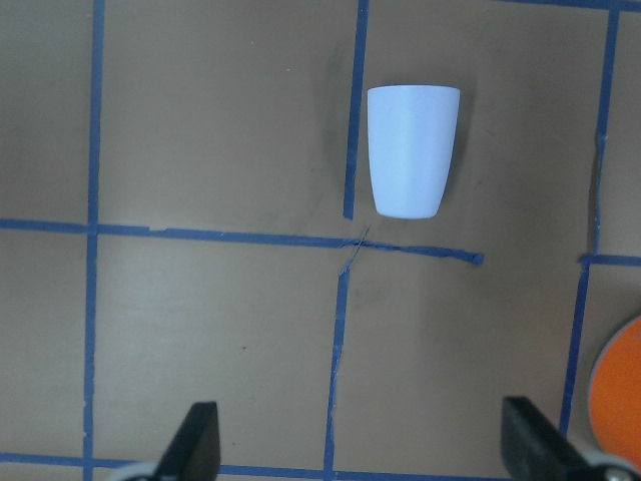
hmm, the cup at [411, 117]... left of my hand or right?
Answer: Right.
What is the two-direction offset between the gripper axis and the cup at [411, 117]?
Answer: 57 mm to the right, 134 mm up.
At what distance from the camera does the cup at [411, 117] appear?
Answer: About 372 mm.
